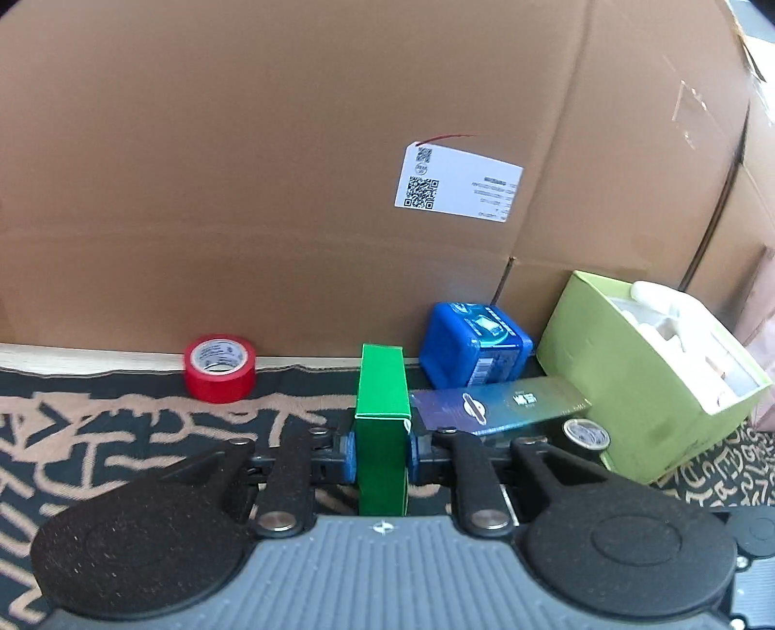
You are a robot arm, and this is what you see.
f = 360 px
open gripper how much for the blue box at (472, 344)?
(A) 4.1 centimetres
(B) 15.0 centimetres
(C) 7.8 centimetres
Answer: C
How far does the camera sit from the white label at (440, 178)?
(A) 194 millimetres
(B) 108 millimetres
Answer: A
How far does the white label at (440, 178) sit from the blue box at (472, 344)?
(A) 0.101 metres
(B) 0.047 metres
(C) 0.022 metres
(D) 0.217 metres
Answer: A
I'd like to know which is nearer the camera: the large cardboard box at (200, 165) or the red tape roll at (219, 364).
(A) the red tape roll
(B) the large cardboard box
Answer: B
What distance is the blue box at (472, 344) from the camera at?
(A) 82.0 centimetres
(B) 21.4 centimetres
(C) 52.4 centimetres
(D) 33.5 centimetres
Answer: B
